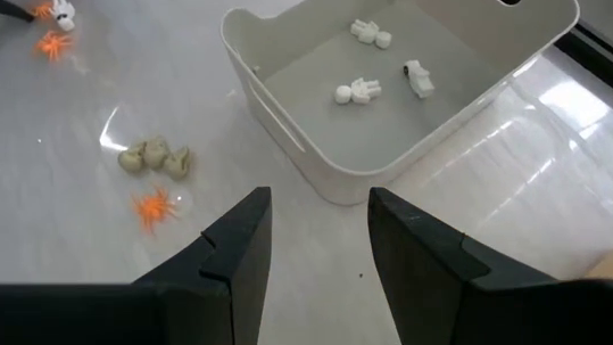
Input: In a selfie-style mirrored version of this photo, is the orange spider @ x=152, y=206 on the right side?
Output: yes
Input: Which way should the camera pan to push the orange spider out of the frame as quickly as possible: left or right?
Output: right
